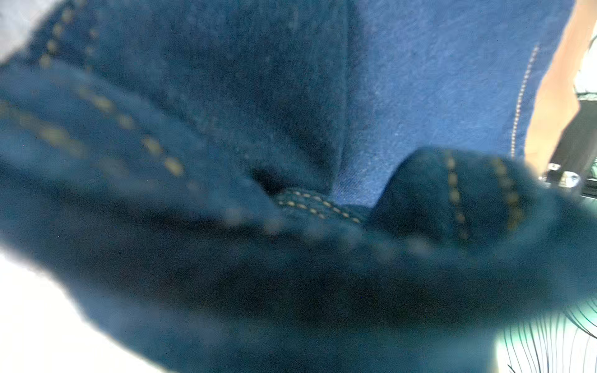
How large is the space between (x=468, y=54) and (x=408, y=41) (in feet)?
0.146

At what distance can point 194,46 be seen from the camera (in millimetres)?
61

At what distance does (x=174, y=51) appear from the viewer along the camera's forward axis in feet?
0.196

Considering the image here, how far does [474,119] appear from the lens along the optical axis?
0.129m

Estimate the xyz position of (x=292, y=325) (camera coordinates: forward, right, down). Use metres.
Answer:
(0.055, -0.001, 0.034)

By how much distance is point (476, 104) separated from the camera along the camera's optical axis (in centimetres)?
12.6

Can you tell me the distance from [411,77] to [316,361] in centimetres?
11.2

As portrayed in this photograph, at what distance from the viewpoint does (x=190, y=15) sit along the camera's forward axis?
0.058 metres

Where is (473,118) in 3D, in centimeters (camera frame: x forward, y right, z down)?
(12.9, 11.0, -3.9)

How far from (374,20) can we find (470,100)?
82 millimetres

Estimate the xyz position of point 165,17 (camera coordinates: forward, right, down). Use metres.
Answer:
(0.057, -0.036, -0.043)

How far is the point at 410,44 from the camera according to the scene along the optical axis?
9.3 centimetres

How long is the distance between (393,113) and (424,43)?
0.102 ft

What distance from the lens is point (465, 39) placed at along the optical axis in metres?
0.105

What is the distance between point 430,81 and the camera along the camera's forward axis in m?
0.104

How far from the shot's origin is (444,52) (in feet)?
0.334
